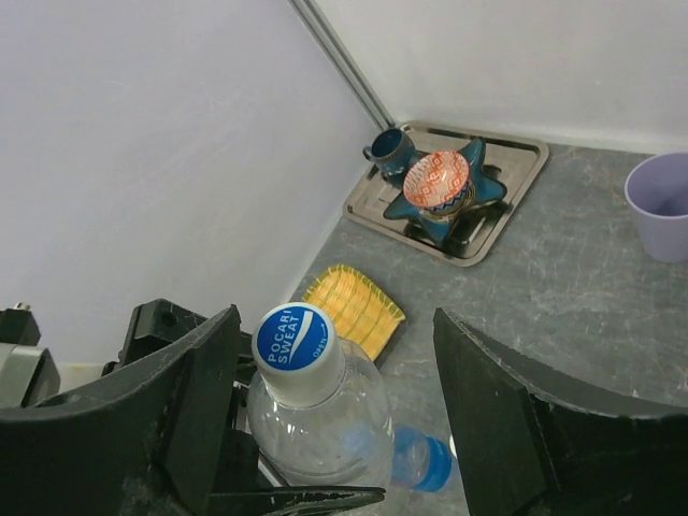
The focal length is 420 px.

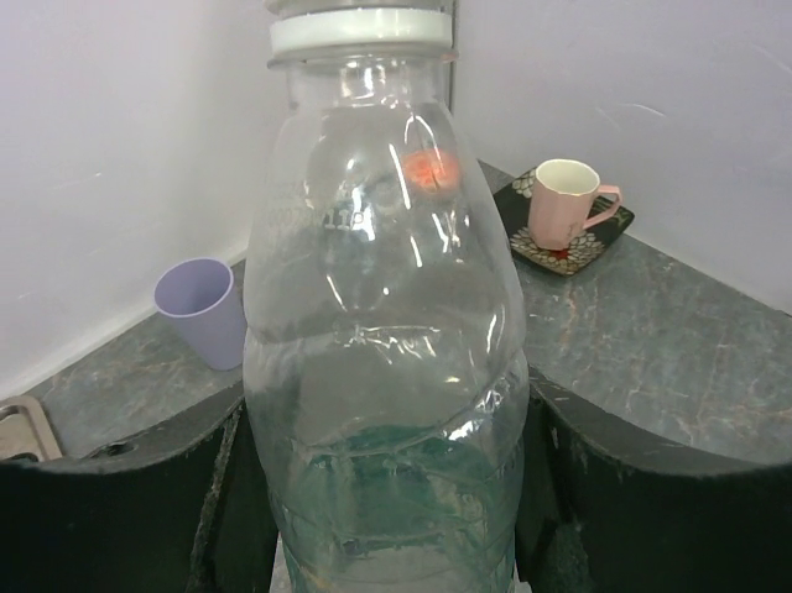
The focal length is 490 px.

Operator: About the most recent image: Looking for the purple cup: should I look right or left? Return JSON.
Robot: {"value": "left"}
